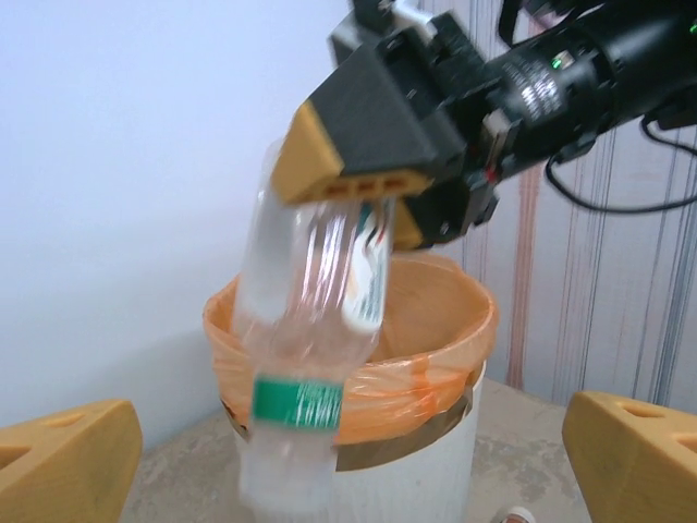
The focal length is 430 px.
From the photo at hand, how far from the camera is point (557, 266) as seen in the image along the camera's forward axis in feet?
2.350

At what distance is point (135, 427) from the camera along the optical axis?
0.095m

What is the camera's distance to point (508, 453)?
0.599m

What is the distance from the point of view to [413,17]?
20.8cm

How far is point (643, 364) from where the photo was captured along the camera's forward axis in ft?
2.145

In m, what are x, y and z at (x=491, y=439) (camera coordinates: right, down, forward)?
(0.220, 0.270, 0.630)

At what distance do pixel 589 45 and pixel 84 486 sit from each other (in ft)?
0.767

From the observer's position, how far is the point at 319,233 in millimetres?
180

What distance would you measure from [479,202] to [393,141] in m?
0.061

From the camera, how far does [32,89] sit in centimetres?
49.8

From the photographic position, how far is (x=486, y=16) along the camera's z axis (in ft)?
2.351

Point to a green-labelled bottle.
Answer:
(305,337)

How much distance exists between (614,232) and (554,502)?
1.295 ft

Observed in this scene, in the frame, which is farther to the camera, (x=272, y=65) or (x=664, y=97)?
(x=272, y=65)

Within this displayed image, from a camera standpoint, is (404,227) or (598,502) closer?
(598,502)

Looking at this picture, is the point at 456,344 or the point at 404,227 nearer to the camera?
the point at 404,227

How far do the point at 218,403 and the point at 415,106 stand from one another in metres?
0.701

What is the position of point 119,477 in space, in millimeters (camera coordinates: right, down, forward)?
(-47, 46, 88)
